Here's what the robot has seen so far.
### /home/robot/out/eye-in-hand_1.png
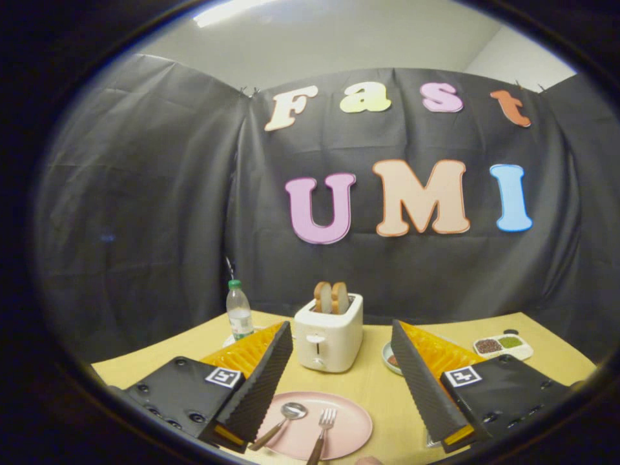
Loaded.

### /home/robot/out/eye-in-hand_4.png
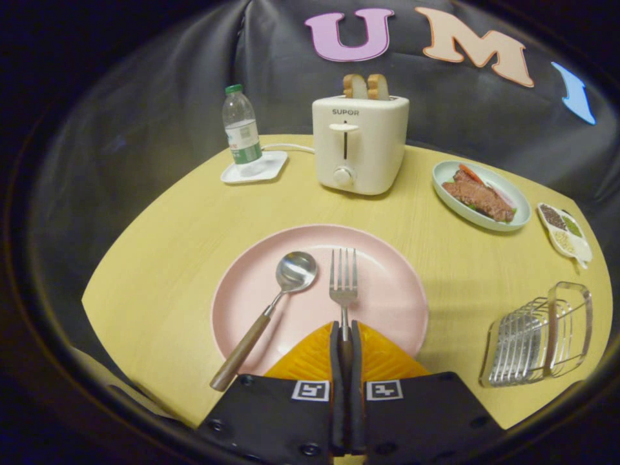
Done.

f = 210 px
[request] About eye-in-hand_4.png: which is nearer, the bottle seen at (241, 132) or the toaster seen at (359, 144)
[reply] the toaster
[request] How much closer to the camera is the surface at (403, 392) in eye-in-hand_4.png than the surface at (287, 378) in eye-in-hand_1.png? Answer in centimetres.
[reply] 31.0 cm
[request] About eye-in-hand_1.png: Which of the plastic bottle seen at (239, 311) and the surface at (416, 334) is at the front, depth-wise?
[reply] the surface at (416, 334)
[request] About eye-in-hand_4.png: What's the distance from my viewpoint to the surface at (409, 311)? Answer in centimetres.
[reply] 17.3 cm
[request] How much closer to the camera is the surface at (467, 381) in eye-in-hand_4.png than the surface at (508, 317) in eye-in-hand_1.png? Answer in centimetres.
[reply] 31.7 cm
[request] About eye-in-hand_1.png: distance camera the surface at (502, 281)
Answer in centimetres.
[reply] 50.9 cm
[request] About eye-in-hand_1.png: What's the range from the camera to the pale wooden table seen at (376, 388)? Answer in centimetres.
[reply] 30.2 cm
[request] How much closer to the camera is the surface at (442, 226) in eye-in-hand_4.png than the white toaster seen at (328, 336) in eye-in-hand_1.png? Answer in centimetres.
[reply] 11.4 cm
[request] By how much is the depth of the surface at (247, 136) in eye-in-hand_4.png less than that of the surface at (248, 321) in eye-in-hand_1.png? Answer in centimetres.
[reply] 13.4 cm
